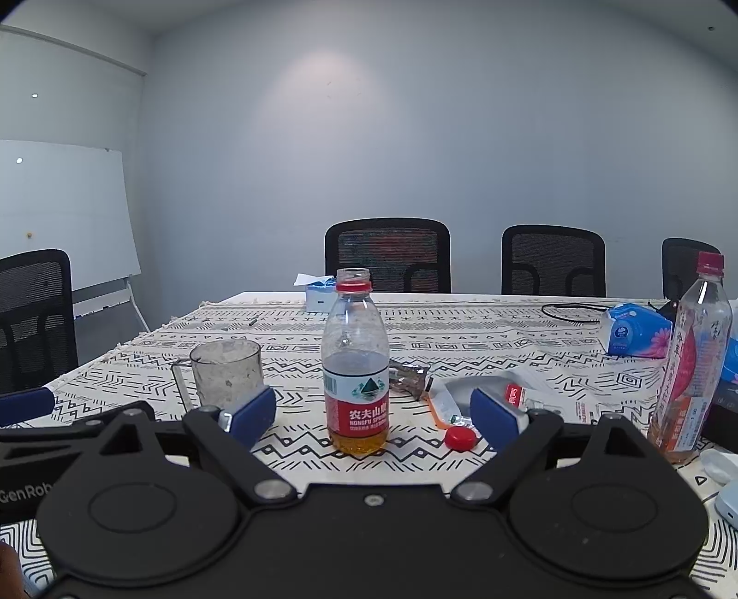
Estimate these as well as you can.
required jaw opening for the bottle at 355,369 - 61 mm
real distance the bottle at 355,369 to the red cap at 460,437 - 129 mm
closest between the red cap at 460,437 and the blue tissue pack at 639,329 - the red cap
depth at the patterned tablecloth at 485,331 - 700 mm
